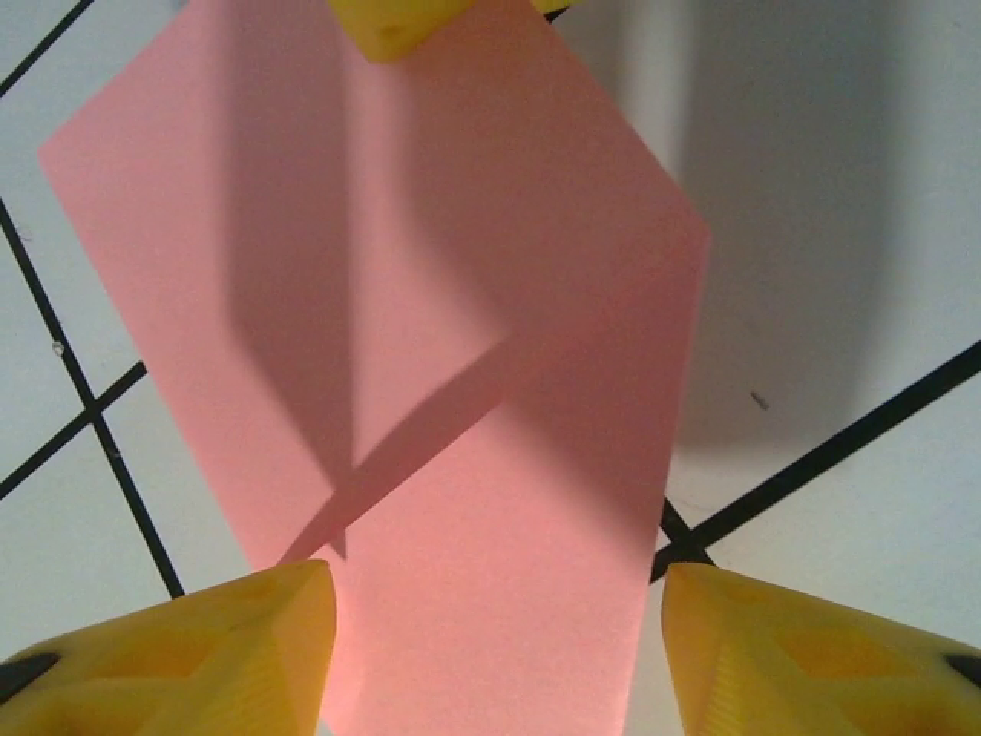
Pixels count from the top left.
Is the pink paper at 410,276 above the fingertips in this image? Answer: Yes
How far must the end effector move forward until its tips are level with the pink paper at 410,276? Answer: 0.026 m
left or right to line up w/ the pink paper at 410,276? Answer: Left
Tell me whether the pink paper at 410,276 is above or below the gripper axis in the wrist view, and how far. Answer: 0.042 m up
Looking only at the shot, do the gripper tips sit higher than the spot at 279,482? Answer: No
